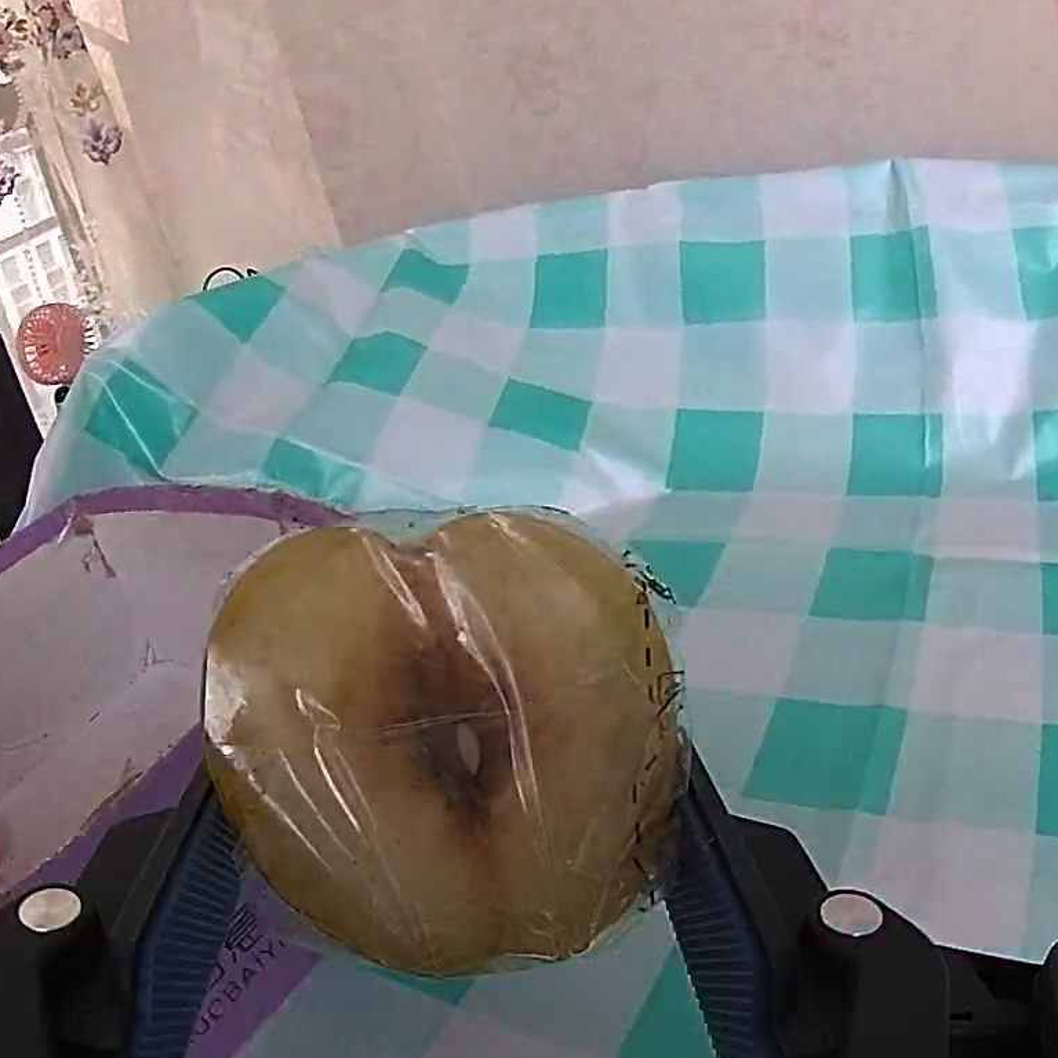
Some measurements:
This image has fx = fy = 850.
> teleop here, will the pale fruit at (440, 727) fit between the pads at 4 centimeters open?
nope
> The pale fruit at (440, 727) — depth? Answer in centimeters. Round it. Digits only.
10
